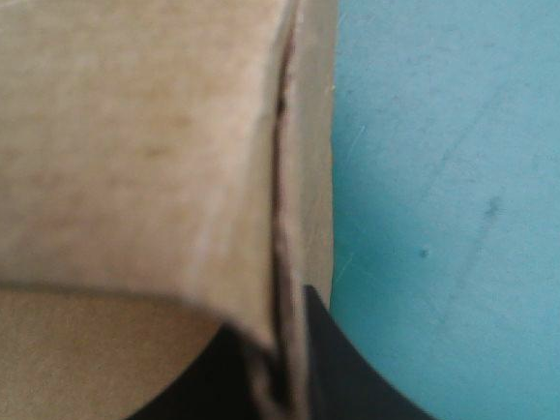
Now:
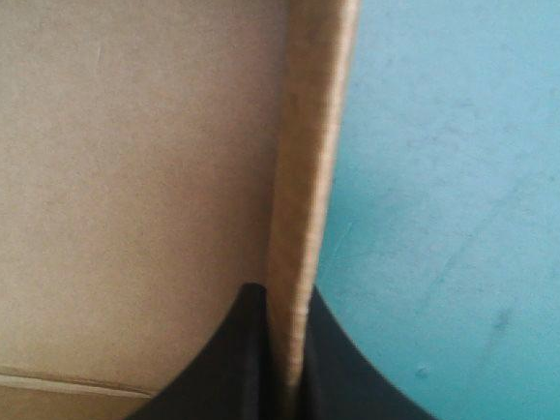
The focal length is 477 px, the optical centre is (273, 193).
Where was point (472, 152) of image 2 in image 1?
[459, 65]
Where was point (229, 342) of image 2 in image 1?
on the gripper
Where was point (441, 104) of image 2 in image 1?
[432, 28]
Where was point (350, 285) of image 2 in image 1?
[363, 177]
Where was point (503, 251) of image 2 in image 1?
[489, 146]
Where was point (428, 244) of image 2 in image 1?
[427, 142]
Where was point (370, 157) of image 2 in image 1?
[378, 72]
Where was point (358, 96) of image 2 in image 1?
[367, 25]
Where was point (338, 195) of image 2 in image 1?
[353, 103]
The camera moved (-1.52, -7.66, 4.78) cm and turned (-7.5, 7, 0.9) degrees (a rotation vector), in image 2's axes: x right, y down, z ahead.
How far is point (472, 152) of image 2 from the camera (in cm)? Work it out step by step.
Same point in image 1: (459, 65)
Lens distortion: small
With the camera's turn undone = (459, 65) rotated by (7.5, -7, -0.9) degrees = (399, -1)
Disparity in y = -1 - 152 = -153 px
Pixels from centre = -1 - 193 = -194 px
Depth = (focal length * move down - pixels from centre * move ahead) / disparity = (477 * (-7.66) - (-194) * 4.78) / (-153) = (-3653.82 - (-927.32)) / (-153) = -2726.5 / (-153) = 17.8 cm
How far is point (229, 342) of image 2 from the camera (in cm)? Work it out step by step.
Same point in image 1: it moves with the camera, so can't triangulate
Depth by eye: about 8.9 cm
